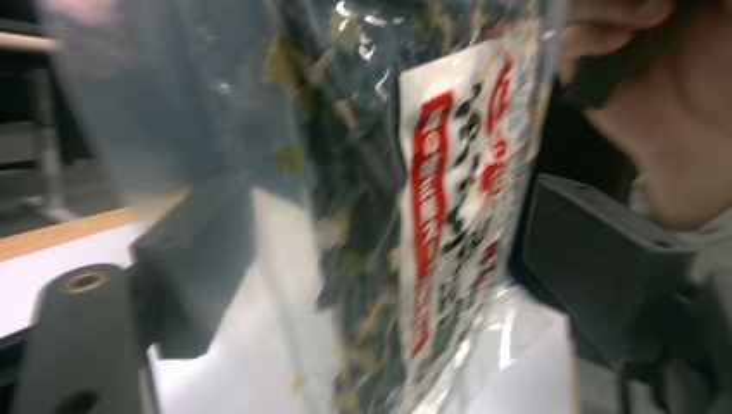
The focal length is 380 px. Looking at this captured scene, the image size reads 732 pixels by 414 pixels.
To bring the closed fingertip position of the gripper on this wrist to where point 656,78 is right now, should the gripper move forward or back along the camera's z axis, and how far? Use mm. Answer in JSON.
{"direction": "forward", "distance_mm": 101}

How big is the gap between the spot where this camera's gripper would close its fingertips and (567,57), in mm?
179

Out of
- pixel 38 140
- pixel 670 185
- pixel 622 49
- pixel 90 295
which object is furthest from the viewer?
pixel 38 140

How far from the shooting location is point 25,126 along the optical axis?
139.4 centimetres

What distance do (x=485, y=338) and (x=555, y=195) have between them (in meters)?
0.330

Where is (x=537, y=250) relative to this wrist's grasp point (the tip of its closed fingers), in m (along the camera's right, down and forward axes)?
(0.048, 0.018, 0.006)

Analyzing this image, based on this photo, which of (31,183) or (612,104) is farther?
(31,183)

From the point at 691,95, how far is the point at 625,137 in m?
0.037

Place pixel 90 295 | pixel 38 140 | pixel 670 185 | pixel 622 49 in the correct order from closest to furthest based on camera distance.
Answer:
pixel 90 295 → pixel 622 49 → pixel 670 185 → pixel 38 140

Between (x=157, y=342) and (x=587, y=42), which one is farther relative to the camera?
(x=587, y=42)

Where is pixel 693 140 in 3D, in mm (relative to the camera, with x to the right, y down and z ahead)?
(190, -39, 216)

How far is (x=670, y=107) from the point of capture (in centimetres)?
21.2

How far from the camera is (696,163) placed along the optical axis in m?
0.223

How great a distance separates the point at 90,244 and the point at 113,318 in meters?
0.423

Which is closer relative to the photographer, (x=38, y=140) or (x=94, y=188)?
(x=38, y=140)

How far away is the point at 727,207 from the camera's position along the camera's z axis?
0.233 meters

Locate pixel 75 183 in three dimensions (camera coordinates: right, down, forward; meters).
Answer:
(-1.410, -0.115, 1.801)

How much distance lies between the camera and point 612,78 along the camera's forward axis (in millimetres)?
212

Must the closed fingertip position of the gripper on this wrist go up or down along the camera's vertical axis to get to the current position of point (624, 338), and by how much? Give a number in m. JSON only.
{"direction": "down", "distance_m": 0.034}

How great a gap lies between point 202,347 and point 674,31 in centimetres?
26.1

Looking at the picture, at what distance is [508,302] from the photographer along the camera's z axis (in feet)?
1.526

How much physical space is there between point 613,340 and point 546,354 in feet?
1.155

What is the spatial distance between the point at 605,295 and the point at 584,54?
0.175 meters

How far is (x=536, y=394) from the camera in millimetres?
332

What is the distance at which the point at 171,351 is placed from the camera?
7.7 cm

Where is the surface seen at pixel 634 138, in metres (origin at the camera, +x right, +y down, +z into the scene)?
(0.166, -0.042, 0.230)

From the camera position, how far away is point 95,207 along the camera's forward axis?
5.386ft
